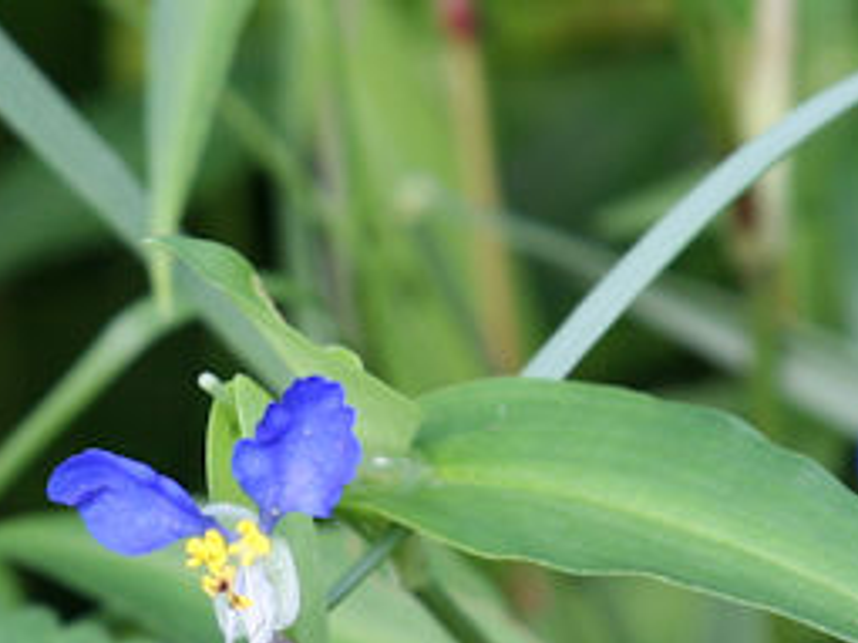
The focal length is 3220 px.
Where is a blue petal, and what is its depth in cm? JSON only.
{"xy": [126, 503], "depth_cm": 20.6}
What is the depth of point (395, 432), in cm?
21.8
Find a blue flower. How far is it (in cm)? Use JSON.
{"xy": [230, 533], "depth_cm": 21.1}
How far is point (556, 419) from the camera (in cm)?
21.5
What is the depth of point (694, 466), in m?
0.21
